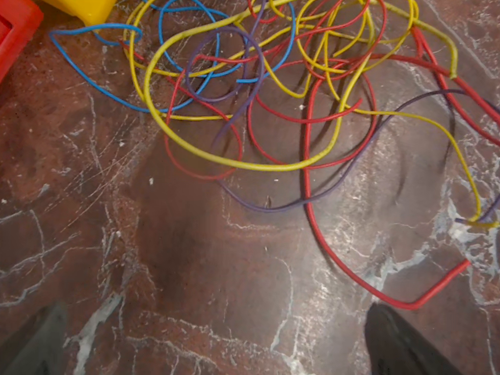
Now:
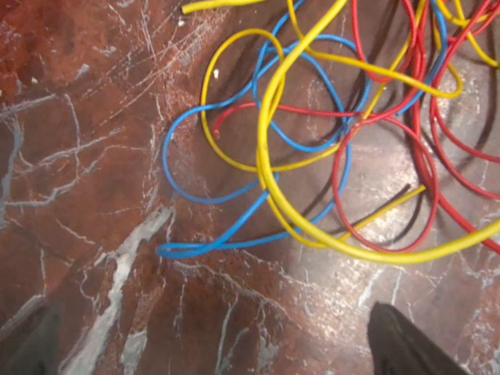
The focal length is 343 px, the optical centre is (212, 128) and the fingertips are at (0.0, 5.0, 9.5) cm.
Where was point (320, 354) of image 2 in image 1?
out of view
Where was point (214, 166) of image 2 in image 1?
[154, 255]
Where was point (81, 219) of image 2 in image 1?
[48, 312]
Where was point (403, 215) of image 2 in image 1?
[297, 275]
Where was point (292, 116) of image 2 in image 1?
[213, 209]
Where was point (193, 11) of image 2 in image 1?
[131, 134]
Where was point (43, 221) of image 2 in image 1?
[15, 318]
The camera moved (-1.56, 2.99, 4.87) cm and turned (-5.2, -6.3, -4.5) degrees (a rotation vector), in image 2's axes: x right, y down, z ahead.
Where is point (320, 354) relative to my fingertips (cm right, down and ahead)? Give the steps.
Match in image 1: out of view, so can't triangulate
Depth ≈ 13.5 cm
Right of the camera ≈ 4.2 cm
Down from the camera ≈ 8.3 cm
From the fingertips = (right, down, depth) - fingertips = (4.2, 8.3, 13.5) - (0.0, 5.0, 9.5) = (4.2, 3.3, 4.0) cm
Between the fingers? no
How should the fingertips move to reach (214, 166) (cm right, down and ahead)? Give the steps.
Match in image 1: (154, 255)
Lens distortion: small, but non-square pixels can throw off triangulation
Depth ≈ 14.2 cm
Right of the camera = (x - centre x) × depth / focal length = (214 - 212) × 14.2 / 343 = 0.1 cm
Down from the camera = (y - centre y) × depth / focal length = (166 - 128) × 14.2 / 343 = 1.6 cm
From the fingertips = (right, down, depth) - fingertips = (0.1, 1.6, 14.2) - (0.0, 5.0, 9.5) = (0.1, -3.4, 4.7) cm
Between the fingers? no
